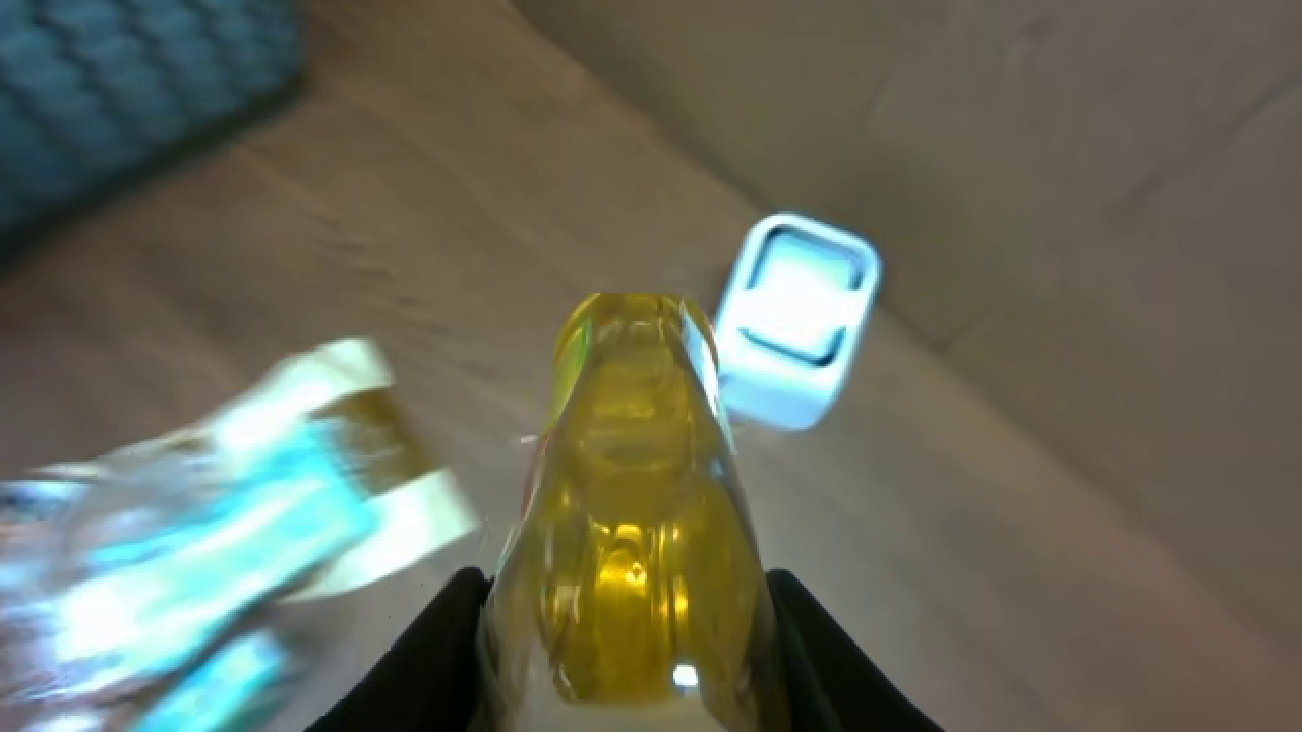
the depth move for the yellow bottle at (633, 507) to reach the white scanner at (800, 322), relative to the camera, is farther
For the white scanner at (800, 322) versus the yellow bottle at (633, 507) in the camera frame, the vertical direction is up.
